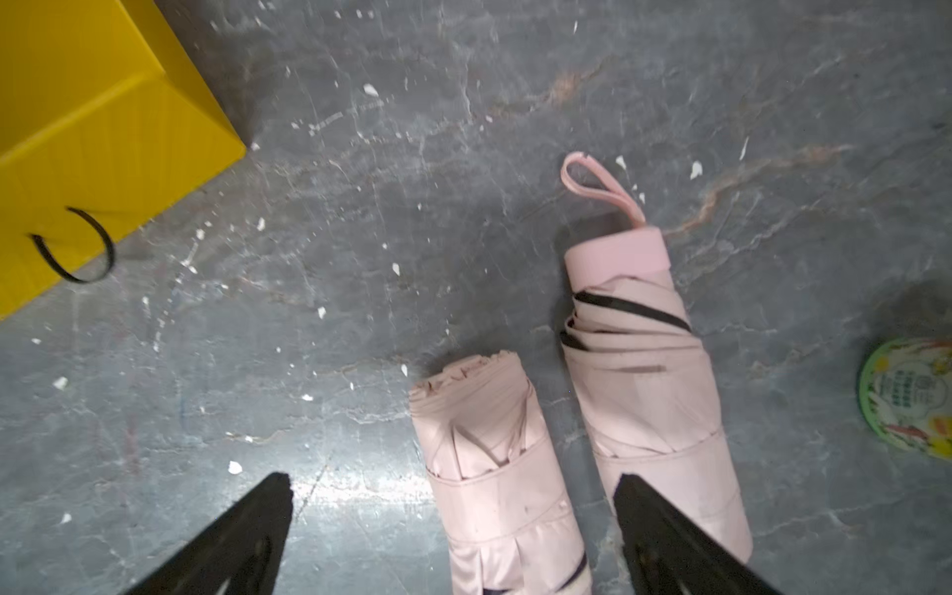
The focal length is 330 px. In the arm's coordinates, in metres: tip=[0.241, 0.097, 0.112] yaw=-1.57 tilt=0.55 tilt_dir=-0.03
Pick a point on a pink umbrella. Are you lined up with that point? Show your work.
Pink umbrella: at (636, 358)
Spot straight below the gripper: (458, 424)
Gap right in the image ≈ 0.088 m
Gap up in the image ≈ 0.029 m
Image right, in the arm's axes = (cos(yaw), sin(yaw)) = (cos(-1.57), sin(-1.57)) = (0.001, -1.000)
Image up, in the arm's axes = (-sin(yaw), cos(yaw)) = (1.000, 0.001)
Move = gap right × image right + gap up × image up = 0.088 × (0.001, -1.000) + 0.029 × (1.000, 0.001) = (0.029, -0.088) m
Goal = tip + move = (0.241, 0.097) + (0.029, -0.088) = (0.270, 0.009) m
Distance to move = √(0.029² + (-0.088)²) = 0.093 m
Lined up (within 0.02 m)? 0.093 ≥ 0.02, so no
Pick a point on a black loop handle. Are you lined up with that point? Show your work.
Black loop handle: at (87, 217)
Spot straight below the gripper: (458, 424)
Gap right in the image ≈ -0.189 m
Gap up in the image ≈ 0.093 m
Image right, in the arm's axes = (cos(yaw), sin(yaw)) = (cos(-1.57), sin(-1.57)) = (0.001, -1.000)
Image up, in the arm's axes = (-sin(yaw), cos(yaw)) = (1.000, 0.001)
Move = gap right × image right + gap up × image up = -0.189 × (0.001, -1.000) + 0.093 × (1.000, 0.001) = (0.093, 0.189) m
Goal = tip + move = (0.241, 0.097) + (0.093, 0.189) = (0.334, 0.286) m
Distance to move = √(0.093² + 0.189²) = 0.211 m
Lined up (within 0.02 m)? 0.211 ≥ 0.02, so no
